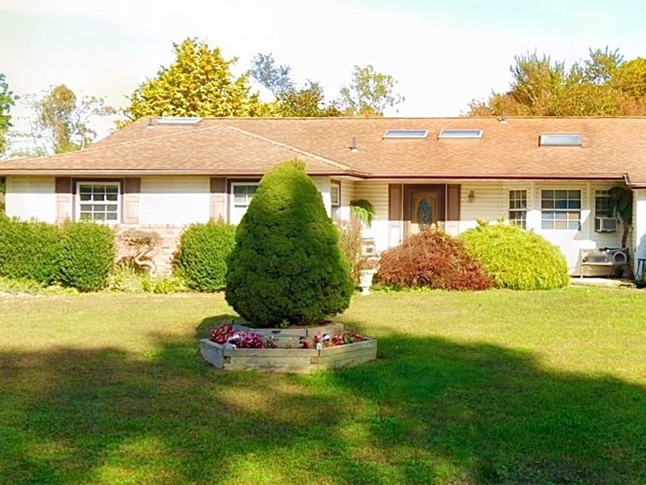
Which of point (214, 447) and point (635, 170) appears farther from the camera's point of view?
point (635, 170)

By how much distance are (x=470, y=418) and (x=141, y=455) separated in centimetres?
253

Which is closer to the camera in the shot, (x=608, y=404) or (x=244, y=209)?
(x=608, y=404)

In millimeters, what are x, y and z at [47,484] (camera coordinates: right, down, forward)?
(-1652, 1462, 4828)

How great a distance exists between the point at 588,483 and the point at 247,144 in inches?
618

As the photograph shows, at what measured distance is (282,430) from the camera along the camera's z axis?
233 inches

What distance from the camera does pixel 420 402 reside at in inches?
261

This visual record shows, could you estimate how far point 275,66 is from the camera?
2062 inches

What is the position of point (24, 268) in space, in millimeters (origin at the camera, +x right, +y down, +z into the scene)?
(-6327, 559, 17166)

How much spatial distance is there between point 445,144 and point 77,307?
39.3 feet

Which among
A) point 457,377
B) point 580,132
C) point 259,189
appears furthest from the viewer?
point 580,132

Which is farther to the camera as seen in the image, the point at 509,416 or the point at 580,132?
the point at 580,132

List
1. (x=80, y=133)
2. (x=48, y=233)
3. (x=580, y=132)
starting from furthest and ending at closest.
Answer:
(x=80, y=133) > (x=580, y=132) > (x=48, y=233)

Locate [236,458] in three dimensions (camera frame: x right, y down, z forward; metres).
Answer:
(-0.58, 1.46, 5.23)

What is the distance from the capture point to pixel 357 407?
21.6ft

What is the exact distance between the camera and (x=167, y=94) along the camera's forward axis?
117 ft

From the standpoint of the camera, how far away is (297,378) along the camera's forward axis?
25.3 ft

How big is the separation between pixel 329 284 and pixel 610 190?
1323 centimetres

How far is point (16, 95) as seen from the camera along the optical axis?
99.9ft

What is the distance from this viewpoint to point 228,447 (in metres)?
5.47

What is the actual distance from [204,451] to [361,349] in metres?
3.29

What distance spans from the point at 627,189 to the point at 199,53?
923 inches

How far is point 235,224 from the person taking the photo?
1766cm
